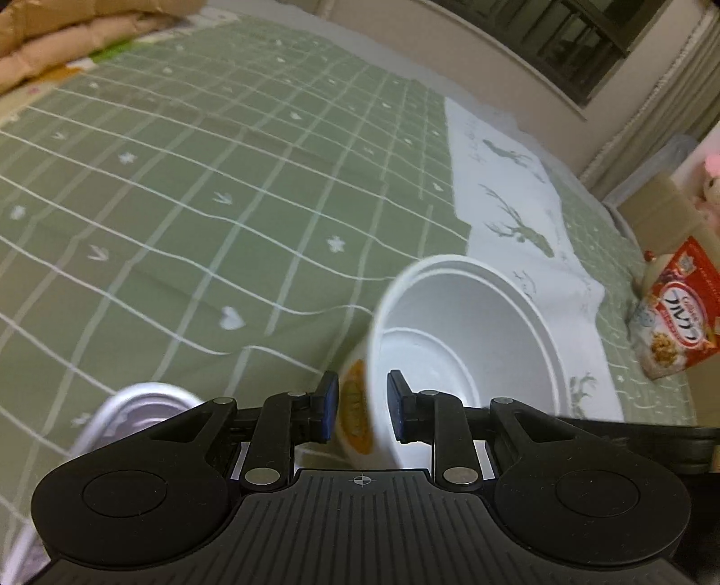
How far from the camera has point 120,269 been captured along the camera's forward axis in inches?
6.72

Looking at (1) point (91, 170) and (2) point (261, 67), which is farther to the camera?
(2) point (261, 67)

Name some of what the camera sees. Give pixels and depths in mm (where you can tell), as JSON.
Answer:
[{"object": "white paper bowl", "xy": [463, 341], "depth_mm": 210}, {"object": "cardboard box", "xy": [662, 202]}, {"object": "silver metal dish", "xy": [131, 410], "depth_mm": 109}, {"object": "red cereal bag", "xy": [670, 315]}]

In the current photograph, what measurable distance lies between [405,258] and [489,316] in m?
0.10

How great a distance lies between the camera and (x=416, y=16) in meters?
1.34

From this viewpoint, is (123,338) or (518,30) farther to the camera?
(518,30)

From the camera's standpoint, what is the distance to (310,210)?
0.27 metres

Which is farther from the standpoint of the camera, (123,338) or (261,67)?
(261,67)

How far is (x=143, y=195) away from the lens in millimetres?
206

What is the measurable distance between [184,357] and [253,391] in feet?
0.14

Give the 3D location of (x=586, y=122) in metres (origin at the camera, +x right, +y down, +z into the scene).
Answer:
(1.350, -1.047, 1.469)

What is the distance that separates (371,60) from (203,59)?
446 millimetres

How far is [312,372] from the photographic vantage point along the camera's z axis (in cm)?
19.3

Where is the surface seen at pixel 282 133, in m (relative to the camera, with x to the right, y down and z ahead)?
(-0.083, -0.174, 0.321)

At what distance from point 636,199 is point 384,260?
52.86 inches

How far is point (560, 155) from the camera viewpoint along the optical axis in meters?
1.67

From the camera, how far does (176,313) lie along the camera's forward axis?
176 mm

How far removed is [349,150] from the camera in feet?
1.18
